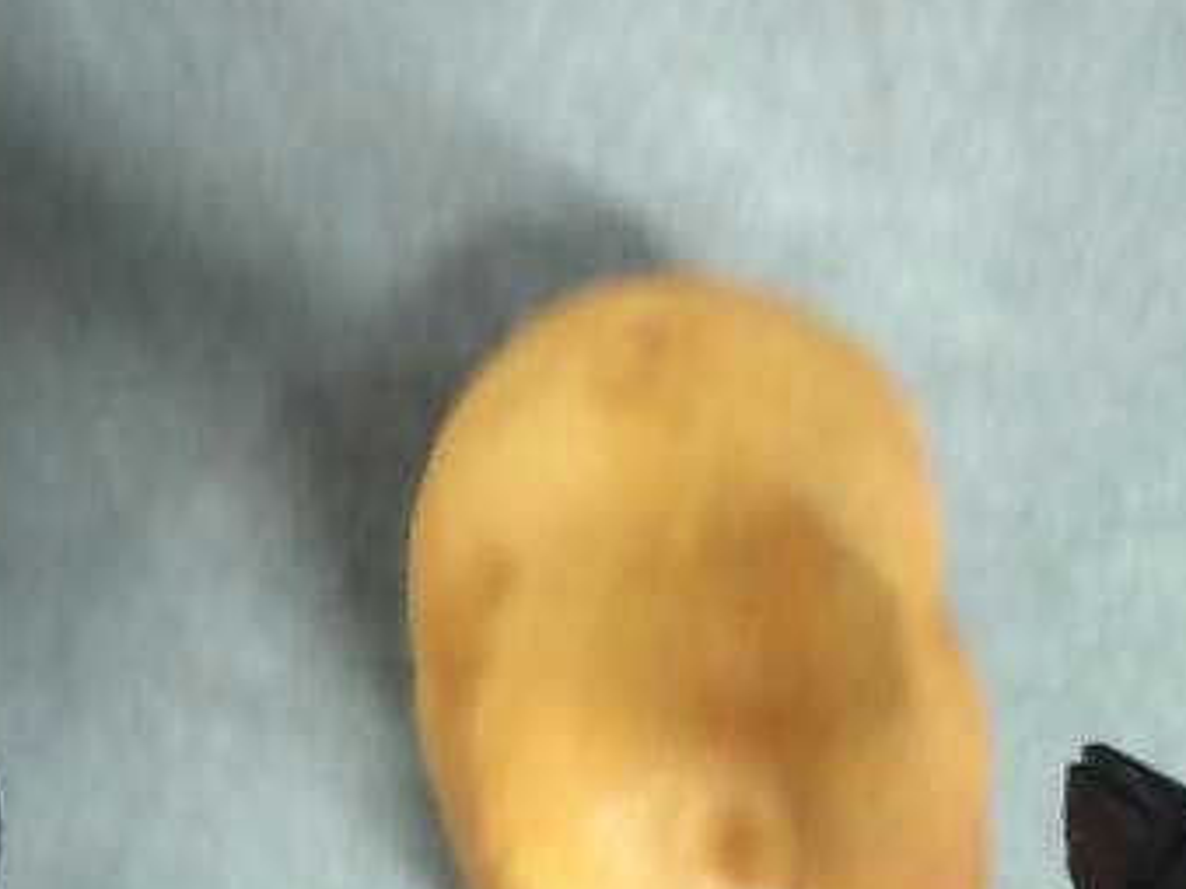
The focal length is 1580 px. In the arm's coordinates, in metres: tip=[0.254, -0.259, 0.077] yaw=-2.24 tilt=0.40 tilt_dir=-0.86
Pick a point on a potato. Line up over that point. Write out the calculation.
Potato: pixel (704, 712)
Going straight down, the gripper lands at: (522, 775)
Offset right in the image ~ 0.017 m
Offset up in the image ~ 0.006 m
Image right, in the arm's axes = (cos(yaw), sin(yaw)) = (cos(-2.24), sin(-2.24)) = (-0.620, -0.784)
Image up, in the arm's axes = (-sin(yaw), cos(yaw)) = (0.784, -0.620)
Move = offset right * image right + offset up * image up = 0.017 * (-0.620, -0.784) + 0.006 * (0.784, -0.620) = (-0.006, -0.017) m
New position = tip + move = (0.254, -0.259) + (-0.006, -0.017) = (0.248, -0.276) m
Distance to move = sqrt((-0.006)**2 + (-0.017)**2) = 0.018 m
Lined up before the move (within 0.02 m)? 0.018 < 0.02, so yes
